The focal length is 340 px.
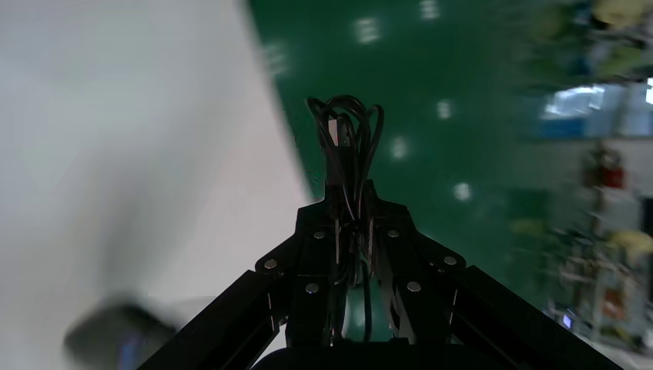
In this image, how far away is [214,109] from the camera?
326 millimetres

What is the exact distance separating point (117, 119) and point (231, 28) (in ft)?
0.47

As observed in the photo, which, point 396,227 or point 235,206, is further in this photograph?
point 235,206

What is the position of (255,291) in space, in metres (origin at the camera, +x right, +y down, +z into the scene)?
(-0.020, 0.027, 0.089)

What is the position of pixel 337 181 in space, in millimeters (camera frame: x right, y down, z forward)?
(4, -3, 147)

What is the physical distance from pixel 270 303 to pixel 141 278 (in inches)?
9.68

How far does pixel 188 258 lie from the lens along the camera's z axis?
0.32 meters

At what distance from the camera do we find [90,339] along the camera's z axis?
25.3 cm

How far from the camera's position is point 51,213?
0.787ft

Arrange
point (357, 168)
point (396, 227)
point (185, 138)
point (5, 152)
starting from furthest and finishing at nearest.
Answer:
point (185, 138)
point (5, 152)
point (357, 168)
point (396, 227)

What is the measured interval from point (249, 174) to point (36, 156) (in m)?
0.17

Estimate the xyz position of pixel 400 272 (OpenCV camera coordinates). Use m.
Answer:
(0.020, 0.024, 0.095)

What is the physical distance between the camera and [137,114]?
0.908 feet

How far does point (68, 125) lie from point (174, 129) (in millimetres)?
77

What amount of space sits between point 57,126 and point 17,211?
0.06 m

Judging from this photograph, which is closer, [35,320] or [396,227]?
[396,227]

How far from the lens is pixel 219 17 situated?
322 millimetres

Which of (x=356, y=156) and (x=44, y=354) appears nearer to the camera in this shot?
(x=356, y=156)

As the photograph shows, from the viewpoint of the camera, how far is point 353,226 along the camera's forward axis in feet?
0.47

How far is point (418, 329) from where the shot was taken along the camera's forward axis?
7.6 centimetres

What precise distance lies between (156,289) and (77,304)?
5.8 cm

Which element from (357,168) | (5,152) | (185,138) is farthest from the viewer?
(185,138)

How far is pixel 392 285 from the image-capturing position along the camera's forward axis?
94mm
